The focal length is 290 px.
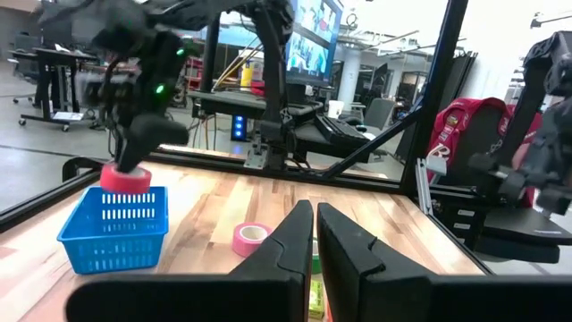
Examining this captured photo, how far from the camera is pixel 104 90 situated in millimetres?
347

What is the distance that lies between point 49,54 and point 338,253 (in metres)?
4.83

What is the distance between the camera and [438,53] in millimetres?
688

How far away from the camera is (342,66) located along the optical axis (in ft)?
14.92

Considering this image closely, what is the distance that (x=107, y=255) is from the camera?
363 millimetres

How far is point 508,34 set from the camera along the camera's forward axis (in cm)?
407.8

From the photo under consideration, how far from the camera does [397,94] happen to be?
4614 millimetres

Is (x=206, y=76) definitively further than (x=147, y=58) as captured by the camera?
Yes

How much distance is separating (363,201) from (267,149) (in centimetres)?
30.2

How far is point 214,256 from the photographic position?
452mm

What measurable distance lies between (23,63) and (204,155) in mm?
4363

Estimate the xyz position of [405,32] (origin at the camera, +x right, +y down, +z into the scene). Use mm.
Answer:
(1771, -2013, 4361)

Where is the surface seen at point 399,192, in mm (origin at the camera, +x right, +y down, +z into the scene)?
(333, 83, 871)

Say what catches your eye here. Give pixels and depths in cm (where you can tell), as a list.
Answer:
- red tape roll (124, 178): 37.0 cm
- basket (116, 228)

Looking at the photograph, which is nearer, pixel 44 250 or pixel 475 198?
pixel 44 250

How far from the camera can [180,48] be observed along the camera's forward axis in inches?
14.88

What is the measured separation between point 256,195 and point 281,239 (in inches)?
25.57

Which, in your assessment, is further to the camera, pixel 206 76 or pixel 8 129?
pixel 8 129
